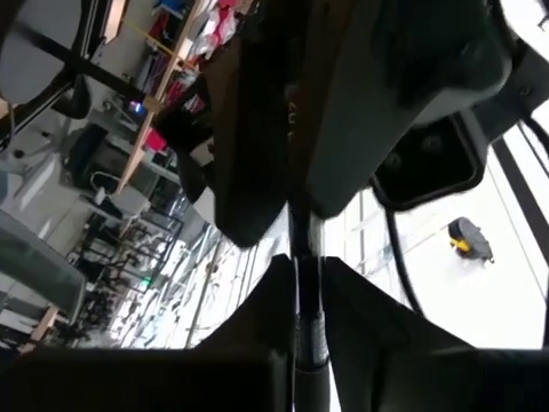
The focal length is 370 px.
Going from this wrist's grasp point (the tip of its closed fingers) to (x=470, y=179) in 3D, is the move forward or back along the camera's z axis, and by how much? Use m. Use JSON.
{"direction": "forward", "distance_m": 0.054}

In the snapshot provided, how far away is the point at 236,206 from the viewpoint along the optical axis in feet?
0.291

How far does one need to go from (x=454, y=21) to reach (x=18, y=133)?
52.6cm

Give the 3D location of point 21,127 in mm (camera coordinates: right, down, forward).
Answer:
(-329, -102, 469)

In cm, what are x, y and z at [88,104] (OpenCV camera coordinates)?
(-30.1, -16.4, 58.8)

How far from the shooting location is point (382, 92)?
0.291ft

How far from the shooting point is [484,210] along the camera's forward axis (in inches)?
110.17

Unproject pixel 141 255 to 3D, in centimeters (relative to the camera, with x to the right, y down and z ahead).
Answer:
(-203.6, 76.1, 558.2)

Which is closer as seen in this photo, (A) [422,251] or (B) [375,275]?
(A) [422,251]

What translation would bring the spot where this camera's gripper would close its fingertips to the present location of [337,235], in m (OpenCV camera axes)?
(0.744, 0.328, 4.284)

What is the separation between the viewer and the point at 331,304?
0.085m

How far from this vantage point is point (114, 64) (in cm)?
379.8

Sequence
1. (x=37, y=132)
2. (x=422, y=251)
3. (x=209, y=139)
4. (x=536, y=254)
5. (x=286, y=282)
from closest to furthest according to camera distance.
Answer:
(x=286, y=282) → (x=209, y=139) → (x=536, y=254) → (x=37, y=132) → (x=422, y=251)

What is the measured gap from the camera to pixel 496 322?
237.6cm

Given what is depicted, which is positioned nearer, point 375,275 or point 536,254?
point 536,254

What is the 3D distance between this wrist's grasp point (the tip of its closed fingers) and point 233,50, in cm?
7.5

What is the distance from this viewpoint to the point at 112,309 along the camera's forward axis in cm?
527.2

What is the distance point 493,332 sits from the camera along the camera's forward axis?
2373 mm

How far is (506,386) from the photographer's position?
0.035 meters

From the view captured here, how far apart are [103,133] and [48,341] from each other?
159.8cm

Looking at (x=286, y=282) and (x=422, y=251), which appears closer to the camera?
(x=286, y=282)

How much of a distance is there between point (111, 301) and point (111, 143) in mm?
3056

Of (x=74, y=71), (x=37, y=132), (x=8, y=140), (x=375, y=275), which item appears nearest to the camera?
(x=8, y=140)

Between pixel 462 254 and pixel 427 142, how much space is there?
2.787m

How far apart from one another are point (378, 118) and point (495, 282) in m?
2.878

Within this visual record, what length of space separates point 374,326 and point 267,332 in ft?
0.062

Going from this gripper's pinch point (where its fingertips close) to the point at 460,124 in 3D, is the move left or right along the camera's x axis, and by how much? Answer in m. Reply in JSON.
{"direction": "right", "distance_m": 0.072}
